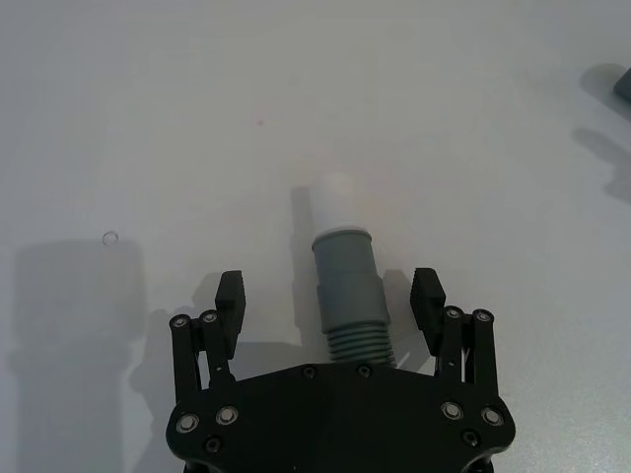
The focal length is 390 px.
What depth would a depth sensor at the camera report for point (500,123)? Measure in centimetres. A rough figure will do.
Around 21 cm
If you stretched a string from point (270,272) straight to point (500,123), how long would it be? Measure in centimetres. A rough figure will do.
Around 15 cm
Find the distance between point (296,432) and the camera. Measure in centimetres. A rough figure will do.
Around 9 cm
